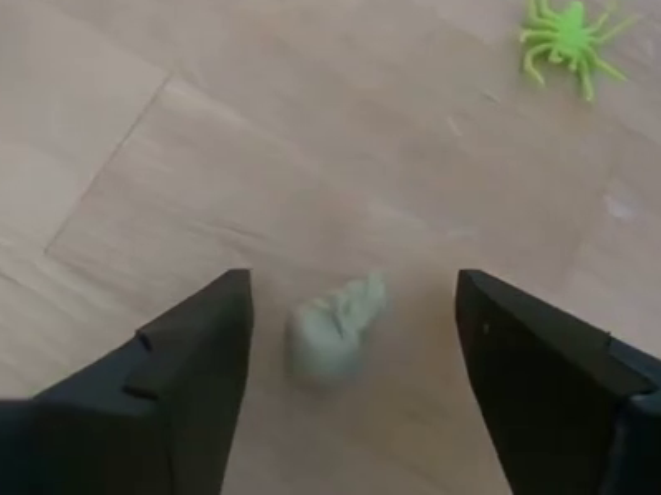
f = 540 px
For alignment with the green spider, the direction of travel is right.
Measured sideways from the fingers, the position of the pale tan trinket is 0.2 cm to the left.
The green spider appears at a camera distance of 13.5 cm.
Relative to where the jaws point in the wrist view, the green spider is 4.7 cm up.
